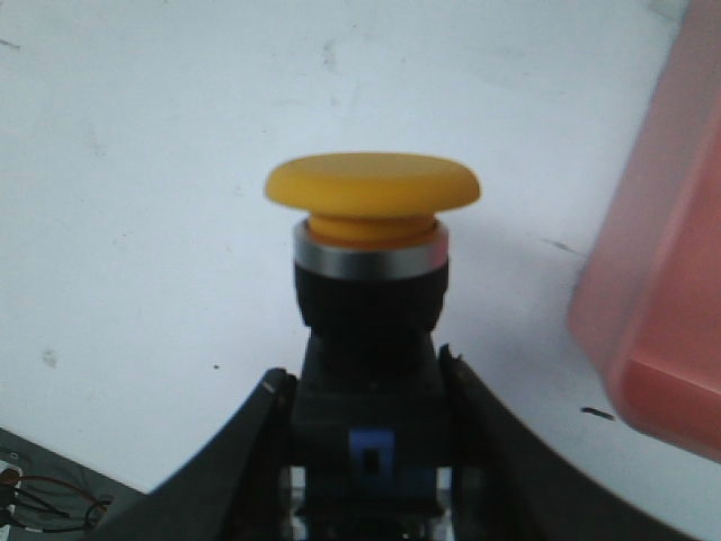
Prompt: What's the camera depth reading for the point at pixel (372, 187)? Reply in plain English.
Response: Maybe 9 cm.

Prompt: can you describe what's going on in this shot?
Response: a dark gripper-like tool with a round orange-yellow cap and a silver ring reaches over a white, scuffed surface. a pinkish-red container sits along the right edge, and some wires show in the bottom left corner.

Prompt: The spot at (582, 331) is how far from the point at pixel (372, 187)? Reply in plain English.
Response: Close to 18 cm.

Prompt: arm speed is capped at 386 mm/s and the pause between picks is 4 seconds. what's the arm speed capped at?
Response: the arm speed is capped at 386 mm/s.

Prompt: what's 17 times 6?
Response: it's 102

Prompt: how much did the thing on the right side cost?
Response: i can't tell what it cost from a photo.

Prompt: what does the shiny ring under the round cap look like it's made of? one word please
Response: metal

